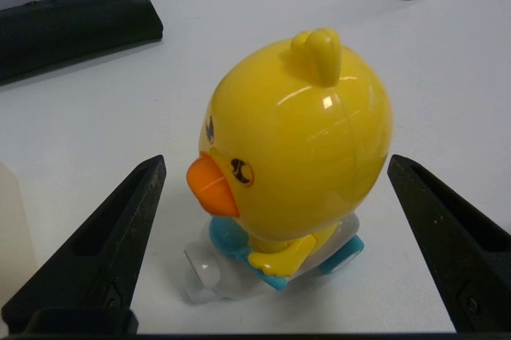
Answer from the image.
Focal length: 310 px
### Is the breadth of the yellow duck toy smaller than 13 cm? (Y/N)
Y.

### Can you tell how far the yellow duck toy is from the camera, in cm?
7.0 cm.

